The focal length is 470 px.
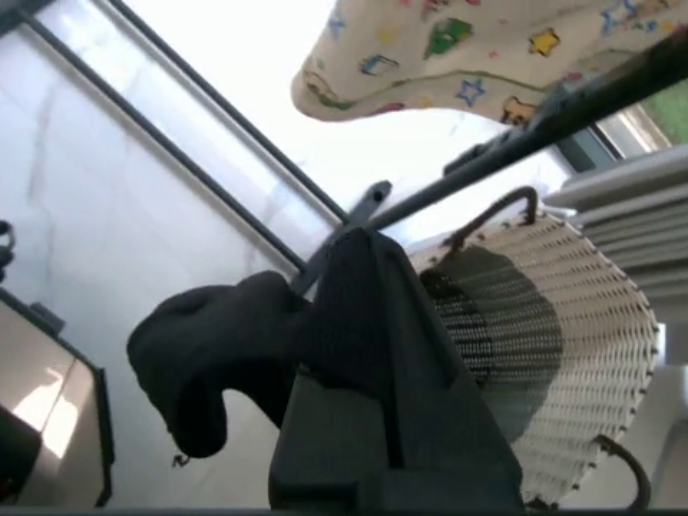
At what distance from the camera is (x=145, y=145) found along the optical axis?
2.486ft

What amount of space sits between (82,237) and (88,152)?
13.7 centimetres

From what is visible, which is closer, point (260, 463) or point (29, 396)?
point (29, 396)

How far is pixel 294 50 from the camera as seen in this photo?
0.882 m

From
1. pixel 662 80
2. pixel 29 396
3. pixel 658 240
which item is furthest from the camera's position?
pixel 658 240

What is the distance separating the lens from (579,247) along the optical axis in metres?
0.679

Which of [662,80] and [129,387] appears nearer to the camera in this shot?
[662,80]

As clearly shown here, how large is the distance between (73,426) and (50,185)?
373 millimetres

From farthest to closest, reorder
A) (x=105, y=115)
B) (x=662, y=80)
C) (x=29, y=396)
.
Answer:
(x=105, y=115)
(x=29, y=396)
(x=662, y=80)

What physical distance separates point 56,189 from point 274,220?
348 mm

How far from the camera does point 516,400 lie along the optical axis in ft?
2.680

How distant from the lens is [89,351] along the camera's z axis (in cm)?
68.2

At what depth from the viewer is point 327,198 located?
2.815ft

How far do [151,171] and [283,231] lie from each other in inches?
9.60

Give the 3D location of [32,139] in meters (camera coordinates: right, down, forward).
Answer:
(-0.479, -0.182, 0.683)

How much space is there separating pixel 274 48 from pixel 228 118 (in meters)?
0.168

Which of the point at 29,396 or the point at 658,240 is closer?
the point at 29,396

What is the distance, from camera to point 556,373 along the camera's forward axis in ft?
2.596

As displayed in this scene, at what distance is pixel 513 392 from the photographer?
84.1 centimetres

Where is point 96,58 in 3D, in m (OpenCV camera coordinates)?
(-0.409, -0.331, 0.742)

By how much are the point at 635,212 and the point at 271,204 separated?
84.0cm

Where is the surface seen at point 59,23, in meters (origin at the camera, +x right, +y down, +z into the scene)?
(-0.465, -0.384, 0.728)

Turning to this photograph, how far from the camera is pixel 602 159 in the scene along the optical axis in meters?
1.180
